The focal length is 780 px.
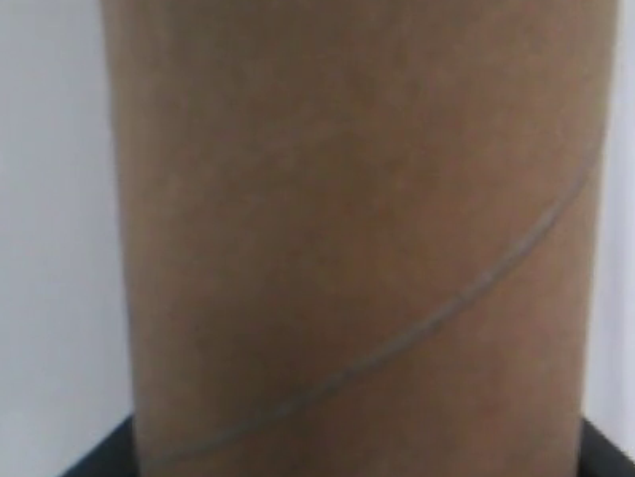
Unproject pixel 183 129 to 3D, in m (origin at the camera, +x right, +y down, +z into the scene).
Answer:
(-0.011, -0.009, 0.066)

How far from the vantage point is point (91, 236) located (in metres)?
0.14

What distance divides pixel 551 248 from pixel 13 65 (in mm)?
98

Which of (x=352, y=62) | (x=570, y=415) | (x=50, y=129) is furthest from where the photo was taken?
(x=50, y=129)

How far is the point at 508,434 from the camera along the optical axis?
0.247 ft

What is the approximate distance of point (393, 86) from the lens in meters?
0.06

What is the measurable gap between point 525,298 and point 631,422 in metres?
0.16

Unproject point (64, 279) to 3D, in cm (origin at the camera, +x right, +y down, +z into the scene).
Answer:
(-4.5, 0.7, 14.2)

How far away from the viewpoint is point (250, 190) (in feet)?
0.21

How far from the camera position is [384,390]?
2.72 inches

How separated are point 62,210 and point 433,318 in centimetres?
9.1

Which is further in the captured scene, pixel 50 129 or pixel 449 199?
pixel 50 129

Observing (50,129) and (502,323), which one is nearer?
(502,323)

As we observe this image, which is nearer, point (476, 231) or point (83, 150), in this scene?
point (476, 231)

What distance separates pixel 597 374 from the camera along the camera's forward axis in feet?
0.67

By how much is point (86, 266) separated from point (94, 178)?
1.6cm

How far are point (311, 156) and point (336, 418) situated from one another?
0.077 feet

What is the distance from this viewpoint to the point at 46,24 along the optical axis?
0.438 feet

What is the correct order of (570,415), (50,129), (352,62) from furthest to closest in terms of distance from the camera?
(50,129) → (570,415) → (352,62)

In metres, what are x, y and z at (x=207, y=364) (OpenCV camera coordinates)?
(-0.010, 0.011, 0.072)

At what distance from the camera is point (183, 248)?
0.228 ft

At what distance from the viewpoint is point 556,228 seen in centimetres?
7.2

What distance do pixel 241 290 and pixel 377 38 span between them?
0.02 m
